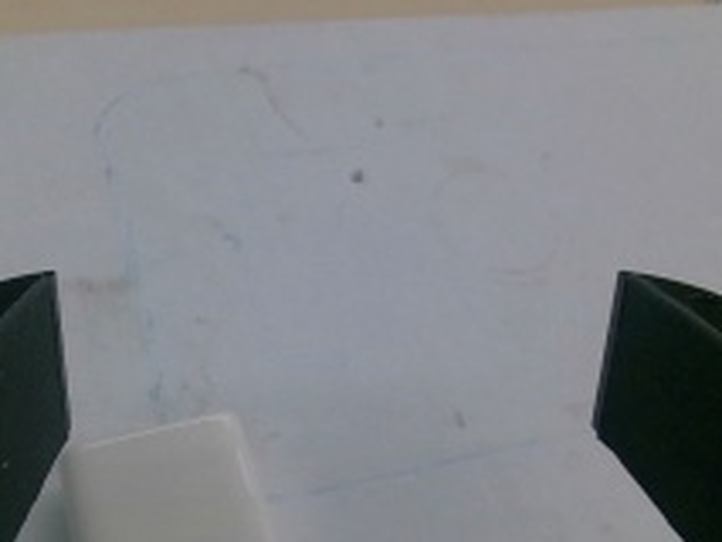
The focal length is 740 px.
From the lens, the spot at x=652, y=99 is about 35.8 centimeters away.
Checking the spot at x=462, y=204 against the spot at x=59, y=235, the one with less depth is the spot at x=59, y=235.
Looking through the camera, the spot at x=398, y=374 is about 23.9 centimeters away.
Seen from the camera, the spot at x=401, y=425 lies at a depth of 22.9 centimeters.
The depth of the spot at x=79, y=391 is 20.8 centimeters.
